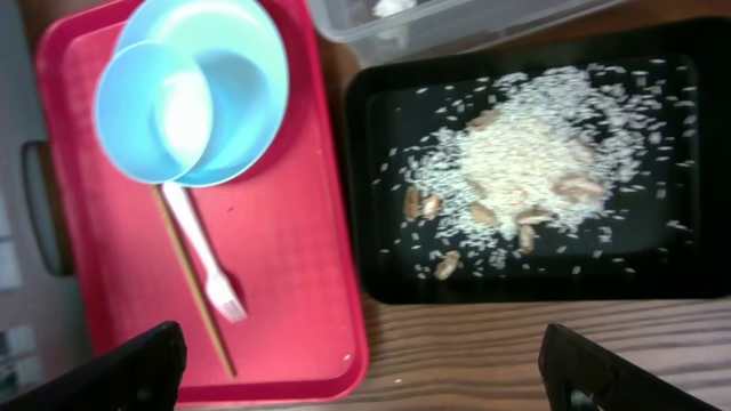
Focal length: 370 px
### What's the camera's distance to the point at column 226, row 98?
34.8 centimetres.

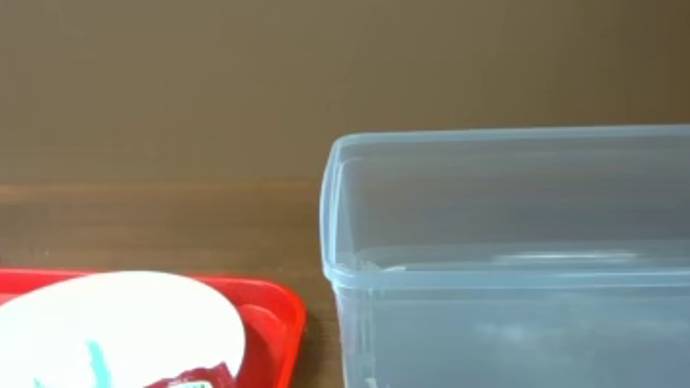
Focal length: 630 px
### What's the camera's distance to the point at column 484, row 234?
46.4 centimetres.

